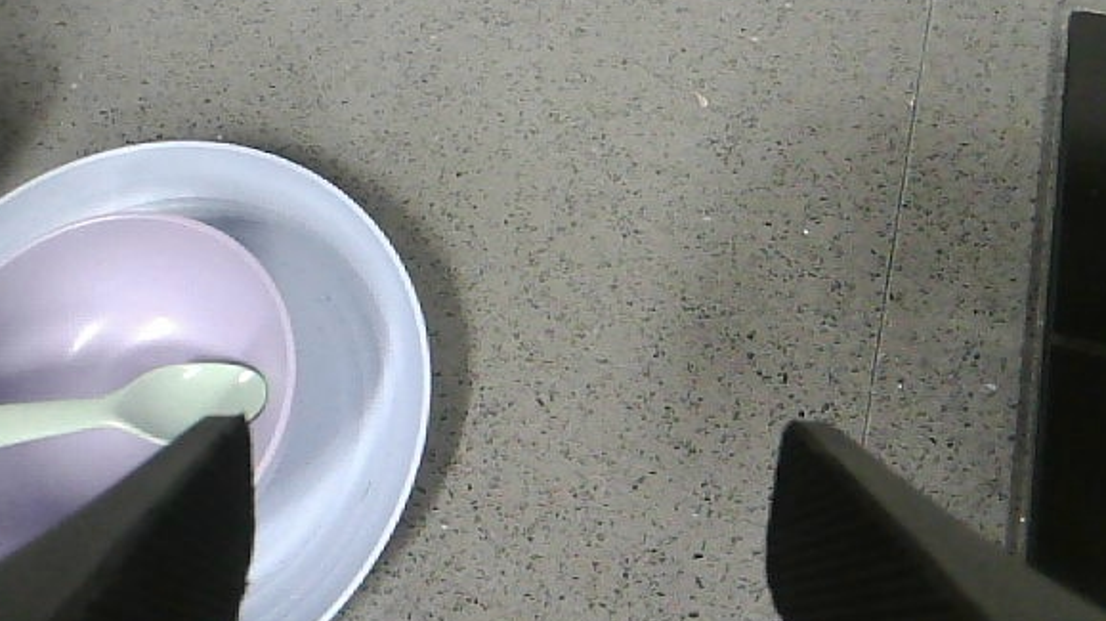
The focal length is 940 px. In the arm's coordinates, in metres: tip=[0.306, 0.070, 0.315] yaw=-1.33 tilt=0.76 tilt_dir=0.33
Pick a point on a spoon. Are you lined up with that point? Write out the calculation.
Spoon: at (169, 396)
Going straight down, the gripper lands at: (563, 583)
Gap right in the picture ≈ -0.149 m
Gap up in the picture ≈ 0.065 m
Picture right, in the arm's axes = (cos(yaw), sin(yaw)) = (cos(-1.33), sin(-1.33)) = (0.238, -0.971)
Picture up, in the arm's axes = (-sin(yaw), cos(yaw)) = (0.971, 0.238)
Move = gap right * picture right + gap up * picture up = -0.149 * (0.238, -0.971) + 0.065 * (0.971, 0.238) = (0.028, 0.160) m
Goal = tip + move = (0.306, 0.070) + (0.028, 0.160) = (0.334, 0.230) m
Distance to move = sqrt(0.028^2 + 0.160^2) = 0.162 m
Lined up (within 0.02 m)? 0.162 >= 0.02, so no
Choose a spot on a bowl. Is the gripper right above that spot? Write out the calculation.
Bowl: at (109, 299)
Going straight down, the gripper lands at: (563, 583)
Gap right in the picture ≈ -0.181 m
Gap up in the picture ≈ 0.106 m
Picture right, in the arm's axes = (cos(yaw), sin(yaw)) = (cos(-1.33), sin(-1.33)) = (0.238, -0.971)
Picture up, in the arm's axes = (-sin(yaw), cos(yaw)) = (0.971, 0.238)
Move = gap right * picture right + gap up * picture up = -0.181 * (0.238, -0.971) + 0.106 * (0.971, 0.238) = (0.060, 0.201) m
Goal = tip + move = (0.306, 0.070) + (0.060, 0.201) = (0.366, 0.271) m
Distance to move = sqrt(0.060^2 + 0.201^2) = 0.210 m
Lined up (within 0.02 m)? 0.210 >= 0.02, so no
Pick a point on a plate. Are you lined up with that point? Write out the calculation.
Plate: at (335, 486)
Going straight down, the gripper lands at: (563, 583)
Gap right in the picture ≈ -0.086 m
Gap up in the picture ≈ 0.035 m
Picture right, in the arm's axes = (cos(yaw), sin(yaw)) = (cos(-1.33), sin(-1.33)) = (0.238, -0.971)
Picture up, in the arm's axes = (-sin(yaw), cos(yaw)) = (0.971, 0.238)
Move = gap right * picture right + gap up * picture up = -0.086 * (0.238, -0.971) + 0.035 * (0.971, 0.238) = (0.014, 0.092) m
Goal = tip + move = (0.306, 0.070) + (0.014, 0.092) = (0.320, 0.162) m
Distance to move = sqrt(0.014^2 + 0.092^2) = 0.093 m
Lined up (within 0.02 m)? 0.093 >= 0.02, so no
